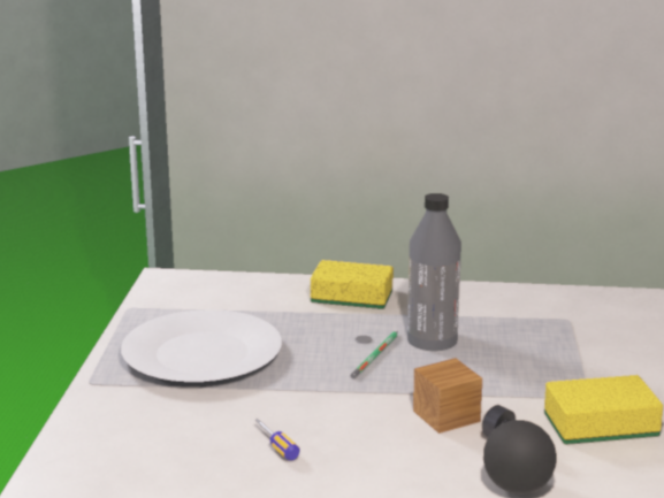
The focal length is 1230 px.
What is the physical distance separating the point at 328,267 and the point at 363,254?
0.293 m

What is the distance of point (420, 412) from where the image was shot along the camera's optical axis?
1390 mm

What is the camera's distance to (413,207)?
1.950 meters

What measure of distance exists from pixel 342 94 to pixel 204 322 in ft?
1.577

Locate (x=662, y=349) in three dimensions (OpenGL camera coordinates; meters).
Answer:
(0.417, -0.126, -1.551)

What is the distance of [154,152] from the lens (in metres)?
2.305

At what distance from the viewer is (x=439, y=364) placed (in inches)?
54.91

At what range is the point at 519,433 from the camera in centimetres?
122.2

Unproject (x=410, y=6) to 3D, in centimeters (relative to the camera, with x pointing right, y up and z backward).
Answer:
(11.7, 36.3, -183.1)

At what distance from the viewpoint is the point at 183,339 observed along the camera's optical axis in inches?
61.65

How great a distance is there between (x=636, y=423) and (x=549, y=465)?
0.560 feet

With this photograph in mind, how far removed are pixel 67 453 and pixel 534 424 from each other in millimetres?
498

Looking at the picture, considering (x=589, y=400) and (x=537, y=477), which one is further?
(x=589, y=400)

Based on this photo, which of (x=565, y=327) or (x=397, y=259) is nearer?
(x=565, y=327)

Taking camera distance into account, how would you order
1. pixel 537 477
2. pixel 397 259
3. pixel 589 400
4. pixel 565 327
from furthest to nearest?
pixel 397 259 > pixel 565 327 > pixel 589 400 > pixel 537 477

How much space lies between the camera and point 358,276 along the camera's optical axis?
5.488ft

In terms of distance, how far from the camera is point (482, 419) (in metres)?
1.390

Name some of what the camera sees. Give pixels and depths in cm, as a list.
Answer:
- block (448,395): 134.8 cm
- ball (519,457): 121.0 cm
- pen (374,354): 151.9 cm
- sponge (602,410): 132.9 cm
